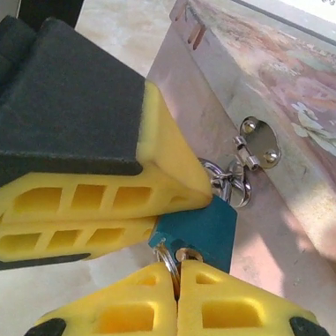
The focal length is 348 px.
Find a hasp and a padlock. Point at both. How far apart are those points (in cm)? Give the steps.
Hasp: pixel (258, 145), depth: about 12.4 cm
Padlock: pixel (200, 230), depth: about 9.8 cm
Gap in the image plane: about 3.4 cm
Depth gap = 12.4 - 9.8 = 2.6 cm
Straight-line distance = sqrt(gap in the image plane^2 + depth gap^2) = sqrt(3.4^2 + 2.6^2) = 4.3 cm
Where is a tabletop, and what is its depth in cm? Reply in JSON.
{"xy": [110, 5], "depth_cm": 50.2}
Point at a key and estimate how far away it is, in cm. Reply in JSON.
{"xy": [169, 259], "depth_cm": 9.0}
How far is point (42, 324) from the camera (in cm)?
6.2
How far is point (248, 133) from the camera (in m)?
0.128
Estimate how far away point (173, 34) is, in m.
0.197
